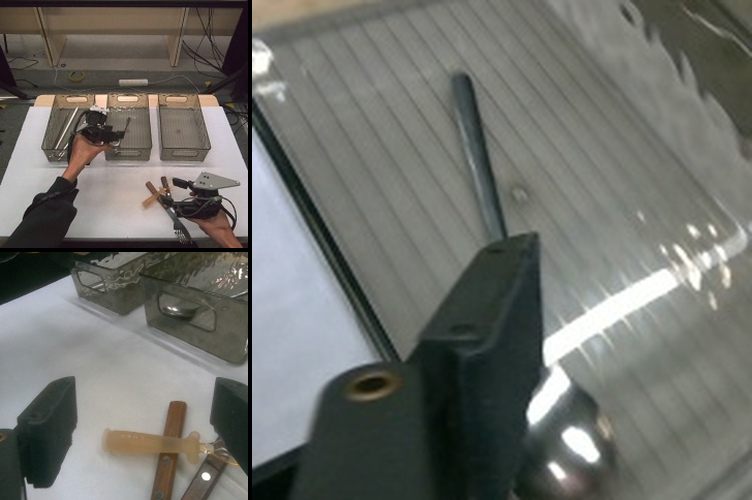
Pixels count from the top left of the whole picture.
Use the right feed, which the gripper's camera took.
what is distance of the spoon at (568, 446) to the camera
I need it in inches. Approx. 6.9 inches.
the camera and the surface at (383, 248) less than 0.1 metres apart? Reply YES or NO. NO.
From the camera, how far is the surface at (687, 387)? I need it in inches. Approx. 8.1 inches.
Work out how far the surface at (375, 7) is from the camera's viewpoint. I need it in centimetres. Approx. 29.2 centimetres.
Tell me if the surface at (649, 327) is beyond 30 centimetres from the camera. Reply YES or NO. NO.
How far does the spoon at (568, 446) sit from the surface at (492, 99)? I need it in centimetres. Approx. 15.8 centimetres.
